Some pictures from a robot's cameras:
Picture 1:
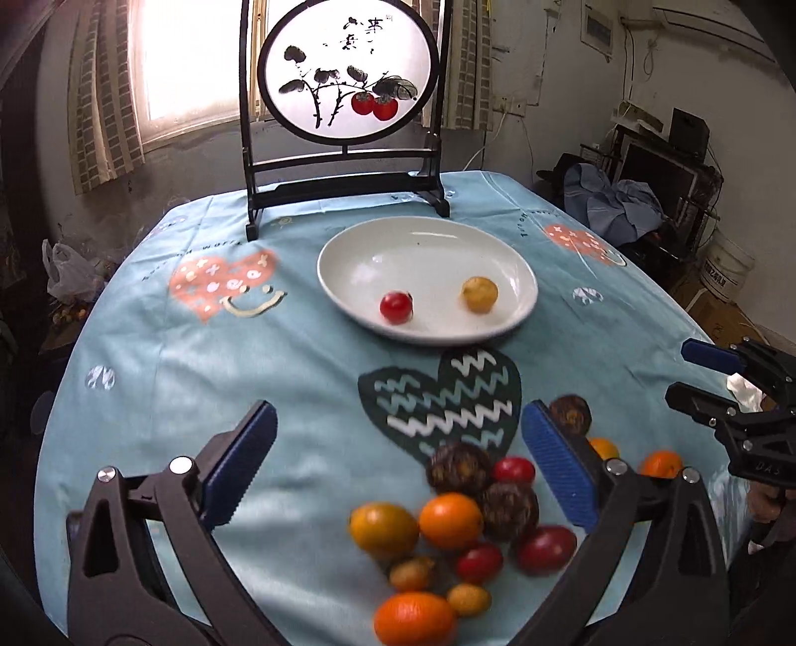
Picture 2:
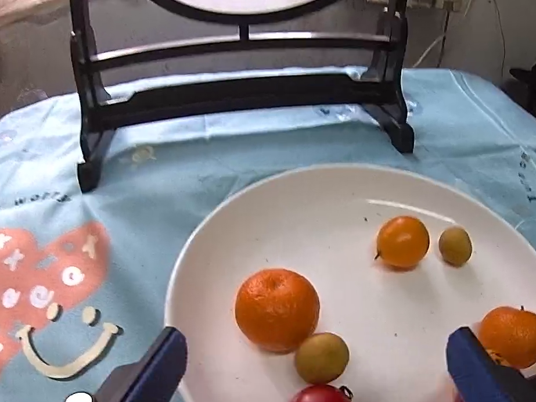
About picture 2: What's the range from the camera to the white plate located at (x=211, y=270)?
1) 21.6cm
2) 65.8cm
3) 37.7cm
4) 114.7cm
1)
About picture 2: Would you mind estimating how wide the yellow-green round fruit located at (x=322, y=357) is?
2.8cm
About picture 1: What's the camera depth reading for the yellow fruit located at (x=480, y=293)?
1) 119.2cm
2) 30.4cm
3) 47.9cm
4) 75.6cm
2)
